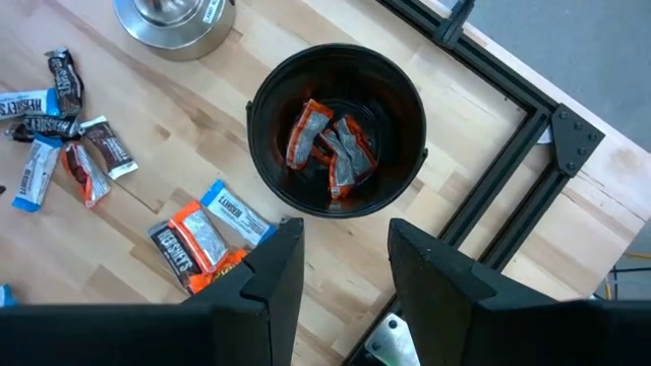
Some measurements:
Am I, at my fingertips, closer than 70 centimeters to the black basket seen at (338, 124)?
Yes.
